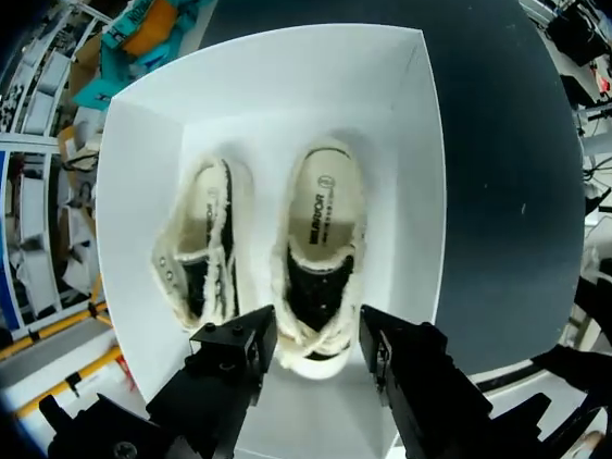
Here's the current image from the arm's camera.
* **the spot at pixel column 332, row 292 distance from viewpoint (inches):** 7.4
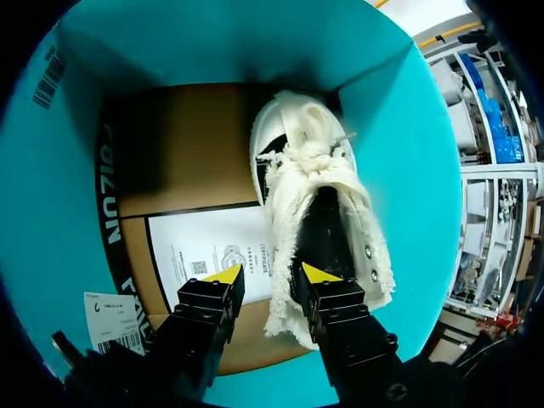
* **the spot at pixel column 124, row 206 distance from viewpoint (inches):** 5.3
